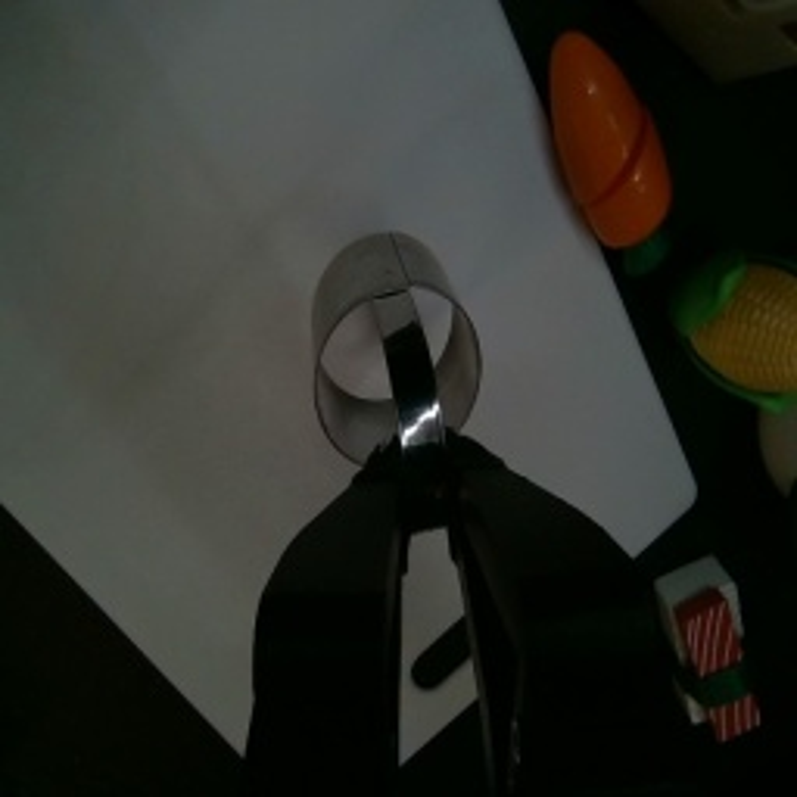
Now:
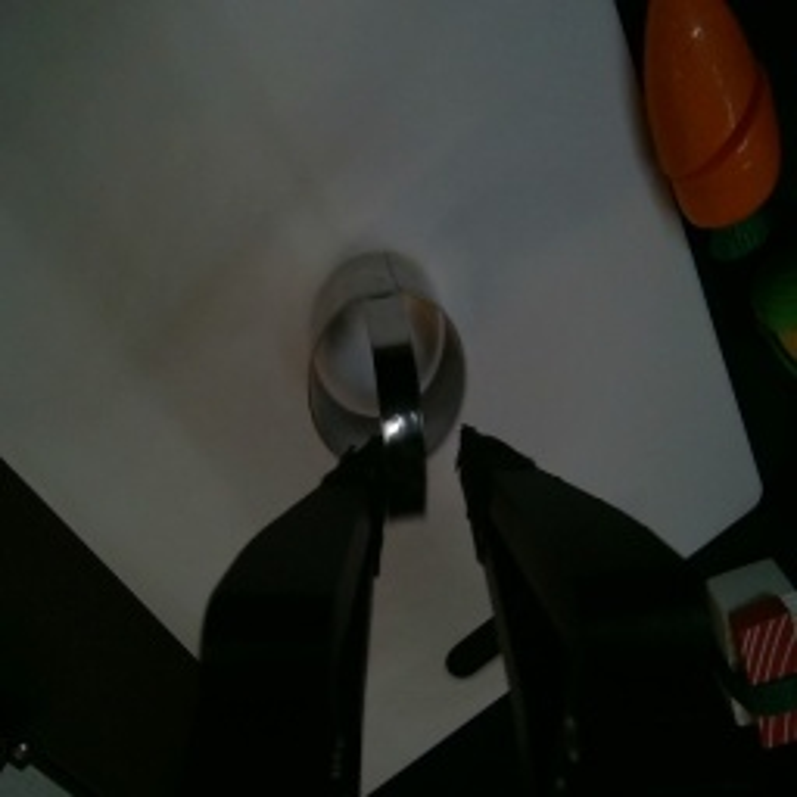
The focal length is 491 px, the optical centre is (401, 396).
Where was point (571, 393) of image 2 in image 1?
[512, 402]
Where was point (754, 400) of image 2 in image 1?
[681, 403]
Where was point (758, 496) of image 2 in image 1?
[693, 495]
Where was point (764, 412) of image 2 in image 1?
[690, 415]
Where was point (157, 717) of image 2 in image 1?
[128, 747]
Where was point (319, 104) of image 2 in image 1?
[273, 151]
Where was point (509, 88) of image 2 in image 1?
[438, 133]
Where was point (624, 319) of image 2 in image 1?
[554, 332]
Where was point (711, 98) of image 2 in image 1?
[606, 135]
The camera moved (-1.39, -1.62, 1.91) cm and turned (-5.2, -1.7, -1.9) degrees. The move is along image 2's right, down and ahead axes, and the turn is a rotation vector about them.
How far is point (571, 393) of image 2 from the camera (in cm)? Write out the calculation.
Same point in image 1: (512, 402)
Lens distortion: small
Corrected for the turn = (512, 402) rotated by (5.2, 1.7, 1.9) degrees = (528, 361)
Parallax in x = 528 - 571 = -43 px
Pixels from centre = 528 - 401 = 127 px
Depth = (focal length * move right - pixels from centre * move ahead) / parallax = (491 * (-1.39) - 127 * 1.91) / (-43) = (-682.49 - 242.57) / (-43) = -925.06 / (-43) = 21.5 cm
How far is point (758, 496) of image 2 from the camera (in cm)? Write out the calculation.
Same point in image 1: (693, 495)
Lens distortion: small, but non-square pixels can throw off triangulation
Estimated depth ≈ 24.8 cm
